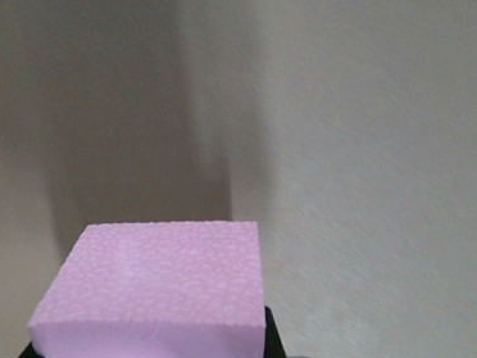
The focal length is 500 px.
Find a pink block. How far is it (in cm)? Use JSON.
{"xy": [146, 326], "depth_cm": 12.2}
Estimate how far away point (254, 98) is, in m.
0.202
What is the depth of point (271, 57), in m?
0.200
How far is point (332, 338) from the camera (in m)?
0.214
